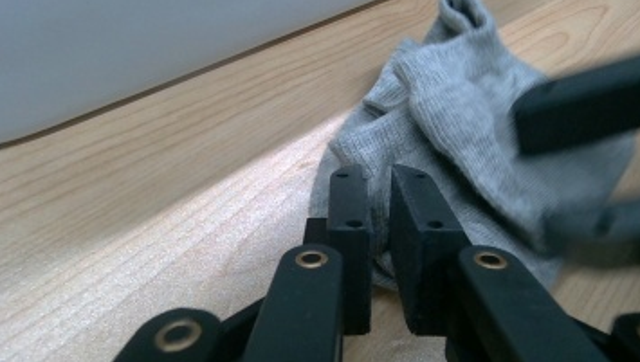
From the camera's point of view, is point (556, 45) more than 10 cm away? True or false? True.
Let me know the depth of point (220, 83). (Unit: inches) Around 5.7 in.
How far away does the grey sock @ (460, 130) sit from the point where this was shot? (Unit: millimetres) Around 96 mm.
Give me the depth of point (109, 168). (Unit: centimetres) Around 12.1 cm.
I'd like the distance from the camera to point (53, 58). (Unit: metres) Around 0.107 m.
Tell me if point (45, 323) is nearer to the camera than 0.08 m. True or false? False.
